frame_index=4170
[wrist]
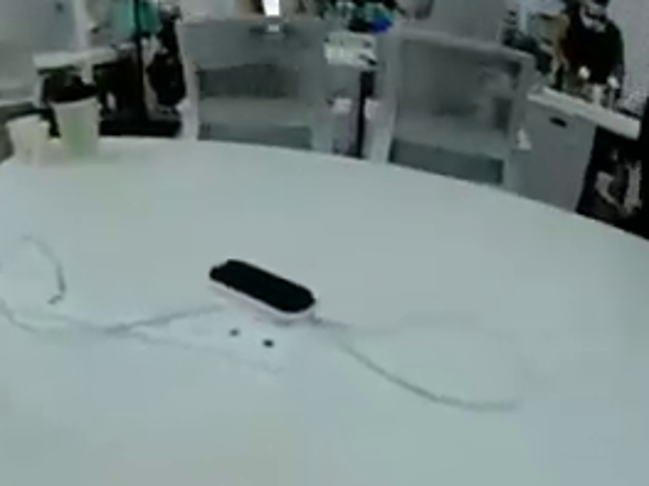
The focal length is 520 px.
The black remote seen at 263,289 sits twenty inches from the camera.
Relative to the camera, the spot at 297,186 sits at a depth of thirty-two inches.
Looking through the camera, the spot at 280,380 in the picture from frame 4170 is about sixteen inches away.
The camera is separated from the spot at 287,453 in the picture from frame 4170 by thirteen inches.
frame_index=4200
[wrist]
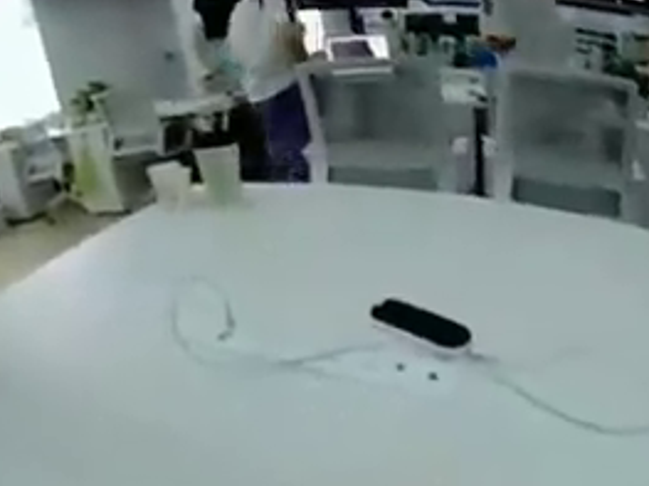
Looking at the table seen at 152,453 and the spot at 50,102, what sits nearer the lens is the table seen at 152,453.
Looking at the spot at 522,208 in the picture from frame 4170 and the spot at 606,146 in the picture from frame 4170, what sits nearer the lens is the spot at 522,208 in the picture from frame 4170.
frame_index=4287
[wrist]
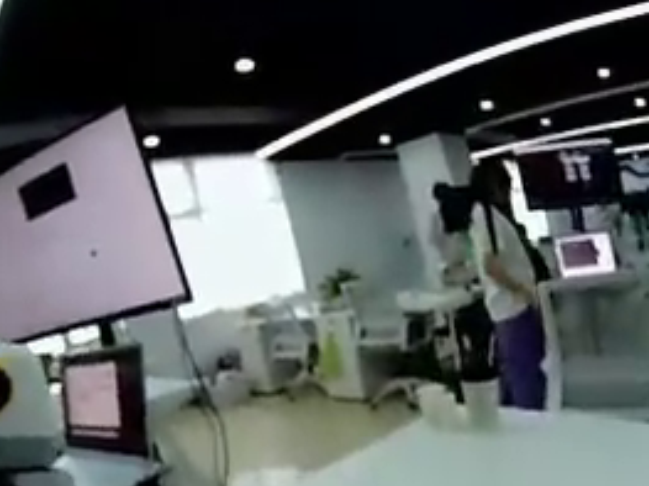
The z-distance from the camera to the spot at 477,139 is two hundred sixty-five inches.
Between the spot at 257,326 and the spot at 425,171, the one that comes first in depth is the spot at 257,326.
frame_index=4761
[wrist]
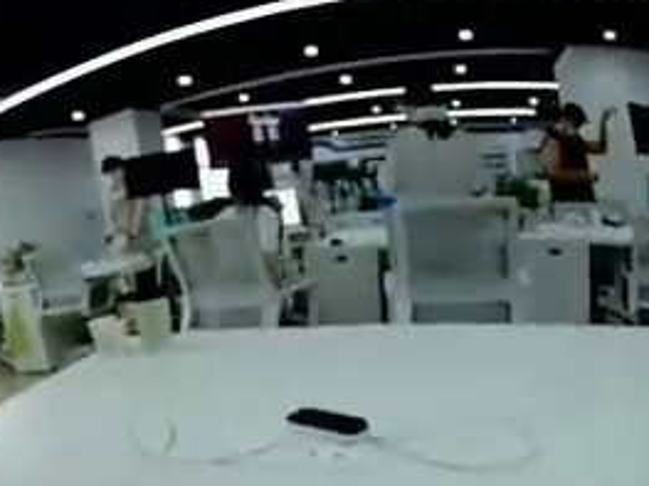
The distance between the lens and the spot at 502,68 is two hundred twenty-five inches.
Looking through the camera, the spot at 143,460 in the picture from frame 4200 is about fifteen inches away.
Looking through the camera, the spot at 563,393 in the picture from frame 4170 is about seventeen inches away.
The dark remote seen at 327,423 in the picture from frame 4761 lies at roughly twenty-five inches from the camera.
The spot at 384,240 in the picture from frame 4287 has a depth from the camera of two hundred fifty-seven inches.
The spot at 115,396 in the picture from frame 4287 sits thirty-seven inches from the camera.
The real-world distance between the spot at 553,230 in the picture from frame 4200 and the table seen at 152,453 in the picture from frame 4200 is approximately twenty-eight inches.
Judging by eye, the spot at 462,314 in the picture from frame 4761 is seventy-four inches from the camera.
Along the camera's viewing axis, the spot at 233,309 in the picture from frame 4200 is twenty-four inches out.
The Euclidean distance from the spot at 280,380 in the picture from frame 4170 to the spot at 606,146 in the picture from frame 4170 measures one hundred fifteen inches.
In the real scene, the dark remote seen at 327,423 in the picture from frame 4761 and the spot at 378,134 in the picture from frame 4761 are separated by two hundred eighteen inches, point to point.
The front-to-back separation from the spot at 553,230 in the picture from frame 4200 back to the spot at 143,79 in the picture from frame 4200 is one hundred ninety-seven inches.
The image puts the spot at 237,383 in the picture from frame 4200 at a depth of nineteen inches.
